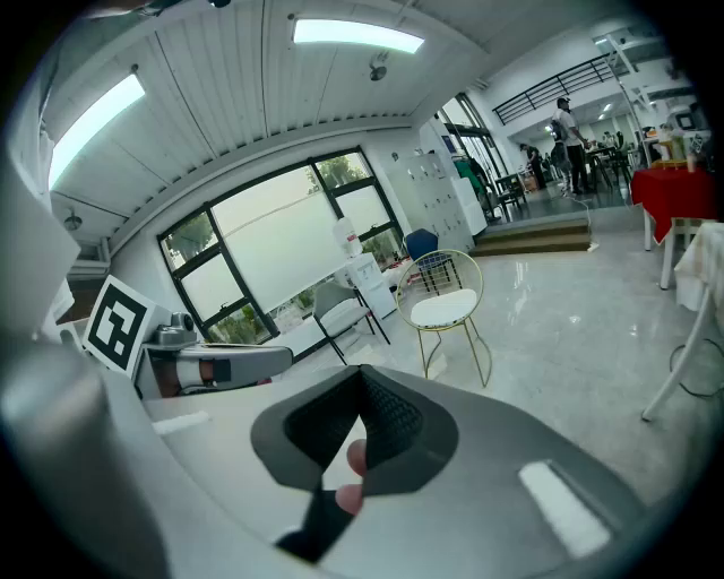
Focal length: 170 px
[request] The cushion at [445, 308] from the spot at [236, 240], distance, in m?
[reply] 2.58 meters
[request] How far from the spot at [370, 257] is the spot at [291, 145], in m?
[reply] 1.89 meters
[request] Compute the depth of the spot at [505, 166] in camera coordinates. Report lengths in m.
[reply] 4.06 meters
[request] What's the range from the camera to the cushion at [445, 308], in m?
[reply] 0.93 meters
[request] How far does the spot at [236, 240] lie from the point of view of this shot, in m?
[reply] 2.02 meters
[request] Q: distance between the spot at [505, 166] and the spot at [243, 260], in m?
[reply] 7.64 meters
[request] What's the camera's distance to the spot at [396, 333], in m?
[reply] 1.74 meters
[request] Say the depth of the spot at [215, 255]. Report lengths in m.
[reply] 1.92 meters
